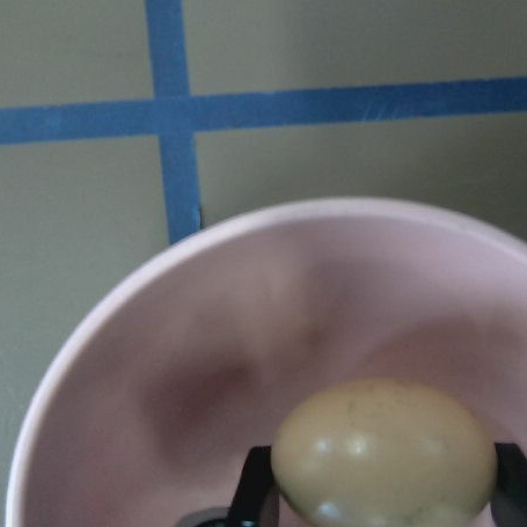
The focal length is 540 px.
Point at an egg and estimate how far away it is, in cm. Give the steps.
Pixel: (385, 463)
Edge pixels: (272, 463), (495, 463)
Size in the image = 495 - 272 = 223 px
Physical size ≈ 5.5 cm
Distance from the camera = focal length × physical size / size in the image = 540 × 5.5 / 223 = 13.3 cm
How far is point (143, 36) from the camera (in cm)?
14.8
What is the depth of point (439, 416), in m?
0.130
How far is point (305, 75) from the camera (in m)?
0.152
